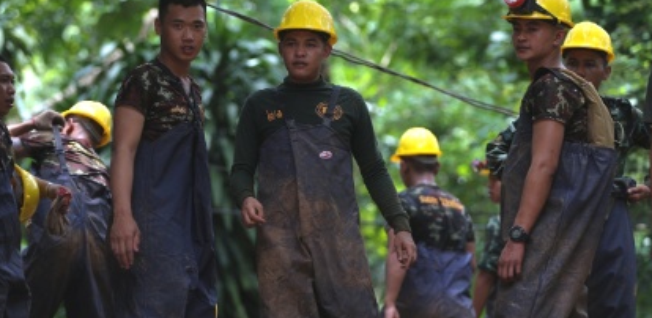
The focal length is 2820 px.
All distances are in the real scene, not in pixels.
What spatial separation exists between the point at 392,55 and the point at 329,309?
28415 millimetres

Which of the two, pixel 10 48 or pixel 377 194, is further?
pixel 10 48

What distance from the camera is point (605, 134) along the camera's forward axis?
13.9 m

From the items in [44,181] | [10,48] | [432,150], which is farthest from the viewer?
[10,48]

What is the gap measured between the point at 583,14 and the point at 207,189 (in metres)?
15.2

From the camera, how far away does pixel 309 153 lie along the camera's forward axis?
14047mm

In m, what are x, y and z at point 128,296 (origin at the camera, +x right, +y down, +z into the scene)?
(-0.95, 0.67, 13.64)

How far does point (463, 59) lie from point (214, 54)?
48.2 feet

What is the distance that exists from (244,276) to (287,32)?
10926 mm

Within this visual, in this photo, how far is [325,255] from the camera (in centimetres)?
1390

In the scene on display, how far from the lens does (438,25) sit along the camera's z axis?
39785 millimetres

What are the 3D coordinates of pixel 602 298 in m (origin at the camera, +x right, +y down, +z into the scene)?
(1.48, 0.75, 15.13)

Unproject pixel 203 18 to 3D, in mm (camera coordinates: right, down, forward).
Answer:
(-628, -725, 14521)

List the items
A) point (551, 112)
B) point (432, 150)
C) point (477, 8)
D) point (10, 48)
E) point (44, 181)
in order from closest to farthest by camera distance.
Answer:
1. point (551, 112)
2. point (44, 181)
3. point (432, 150)
4. point (10, 48)
5. point (477, 8)

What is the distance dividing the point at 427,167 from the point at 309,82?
5.76m

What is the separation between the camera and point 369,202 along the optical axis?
4366cm

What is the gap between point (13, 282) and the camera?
47.3ft

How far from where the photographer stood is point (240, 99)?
1033 inches

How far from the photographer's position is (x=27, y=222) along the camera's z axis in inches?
652

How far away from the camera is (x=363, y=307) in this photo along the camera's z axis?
45.8 feet

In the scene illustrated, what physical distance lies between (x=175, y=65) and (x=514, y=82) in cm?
1712

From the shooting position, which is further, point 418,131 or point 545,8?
point 418,131
